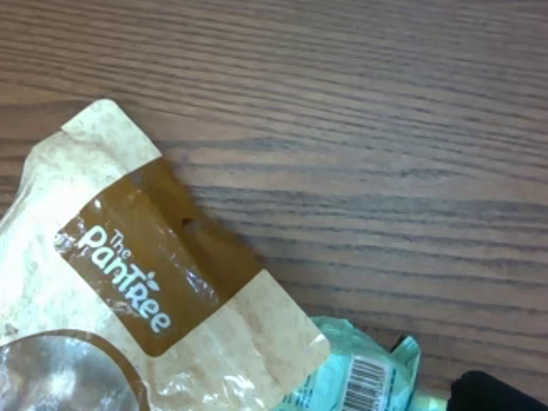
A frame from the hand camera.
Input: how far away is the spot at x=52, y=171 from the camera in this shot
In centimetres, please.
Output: 22.7 cm
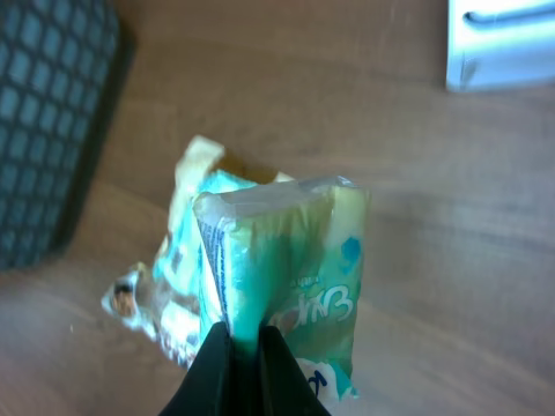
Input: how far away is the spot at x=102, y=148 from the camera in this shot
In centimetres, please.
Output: 48.8 cm
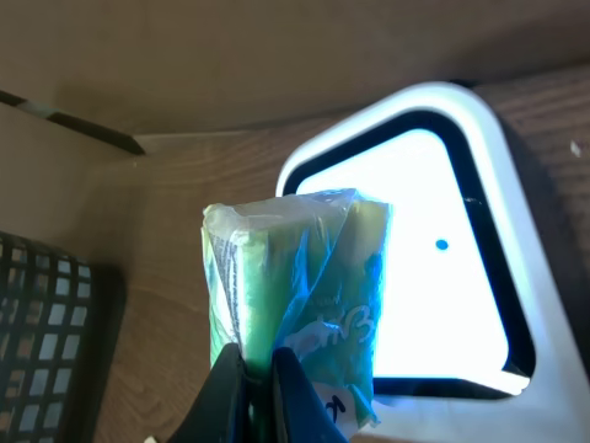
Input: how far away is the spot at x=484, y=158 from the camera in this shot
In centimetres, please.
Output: 10.8 cm
